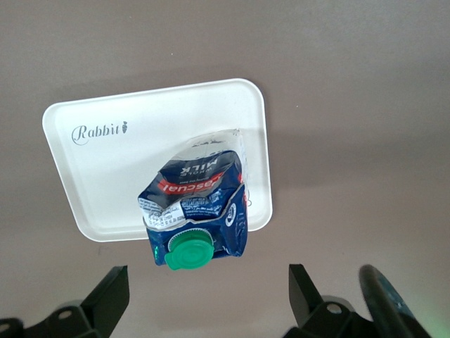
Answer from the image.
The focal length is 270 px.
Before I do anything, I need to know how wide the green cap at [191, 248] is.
30 mm
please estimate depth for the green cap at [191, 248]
187 mm
